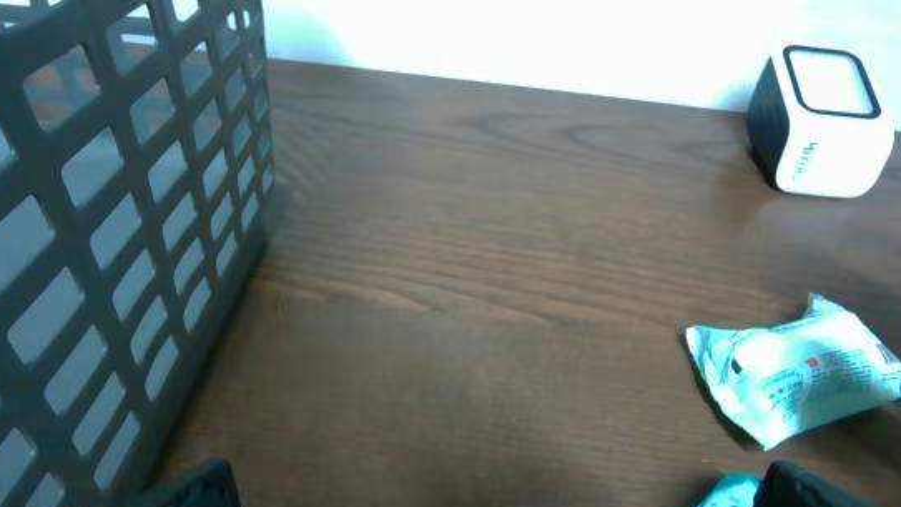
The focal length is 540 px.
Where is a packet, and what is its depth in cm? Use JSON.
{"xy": [800, 373], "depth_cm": 27.7}
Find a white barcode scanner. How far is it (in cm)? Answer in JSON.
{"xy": [818, 122], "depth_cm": 41.7}
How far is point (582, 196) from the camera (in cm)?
41.7
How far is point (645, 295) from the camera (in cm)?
34.2
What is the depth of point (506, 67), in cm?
55.1
